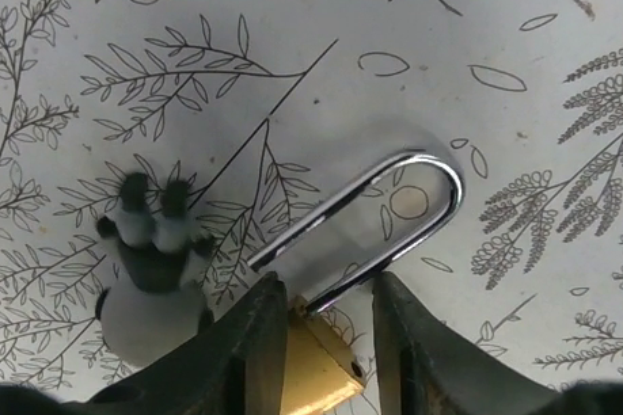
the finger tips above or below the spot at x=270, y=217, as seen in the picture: below
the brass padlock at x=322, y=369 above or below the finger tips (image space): below
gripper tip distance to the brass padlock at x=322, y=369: 0.022 metres
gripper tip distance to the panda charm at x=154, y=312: 0.044 metres
